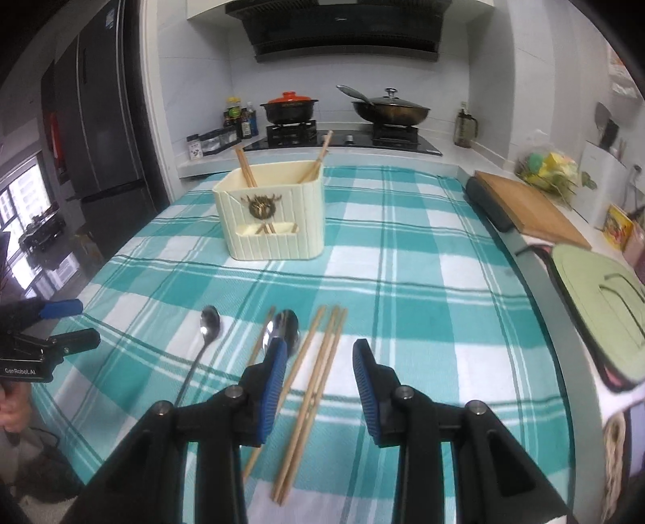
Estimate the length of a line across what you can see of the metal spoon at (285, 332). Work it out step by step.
Physical size ≈ 3.8 cm
Edges: (265, 330), (299, 334)
Apparent size = √((299 − 265)² + (334 − 330)²) = 34 px
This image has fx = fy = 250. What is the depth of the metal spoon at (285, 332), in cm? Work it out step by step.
Distance from the camera = focal length × physical size / apparent size = 250 × 3.8 / 34 = 27.9 cm
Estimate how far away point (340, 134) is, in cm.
94.6
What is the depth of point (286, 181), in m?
0.412
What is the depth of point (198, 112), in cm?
81.7
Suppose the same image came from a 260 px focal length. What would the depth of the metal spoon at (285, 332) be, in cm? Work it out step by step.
Distance from the camera = focal length × physical size / apparent size = 260 × 3.8 / 34 = 29.1 cm
